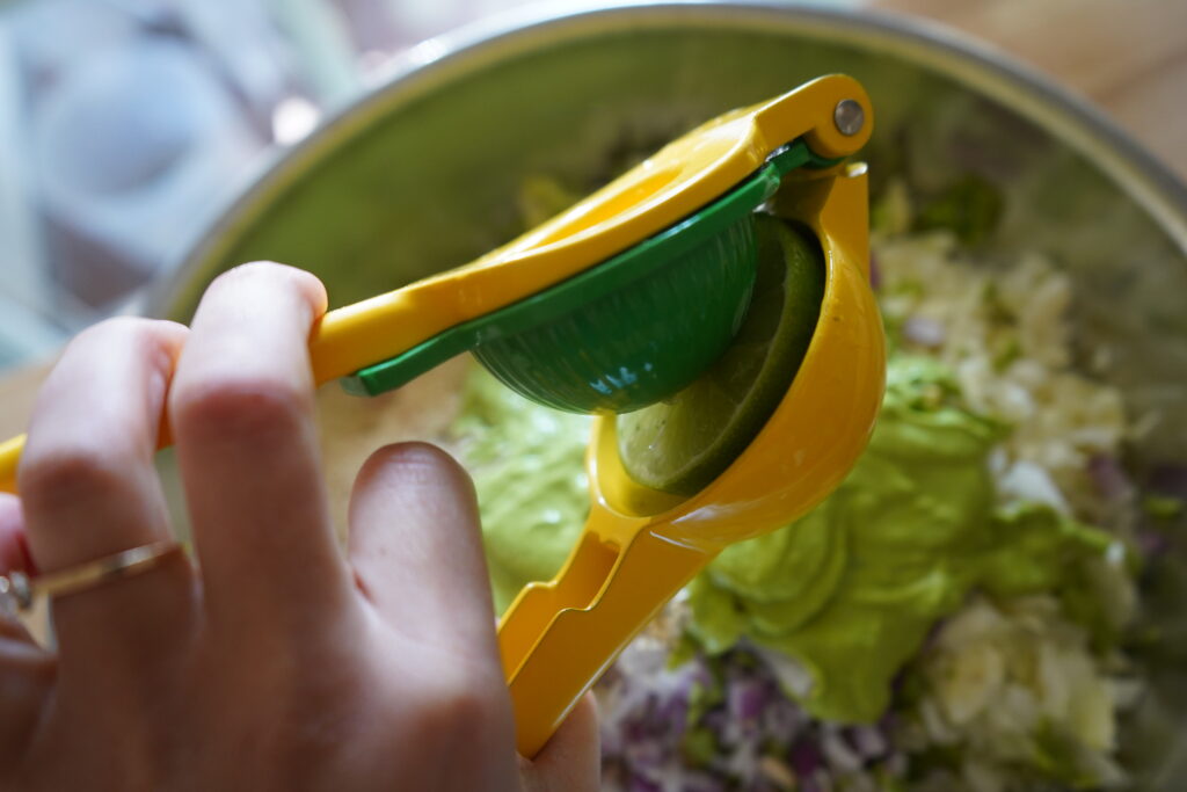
- What is the distance between the camera and the lime half?
a: 0.211 meters
b: 0.079 meters
c: 0.130 meters
d: 0.049 meters
- a
- The length of the lime half is what?
a: 0.032 meters
b: 0.096 meters
c: 0.055 meters
- c
- The citrus juicer at pixel (718,514) — depth?
a: 0.102 meters
b: 0.206 meters
c: 0.145 meters
- b
- please estimate depth for the green juicer bowl at pixel (635,331)
a: 0.192 meters
b: 0.346 meters
- a
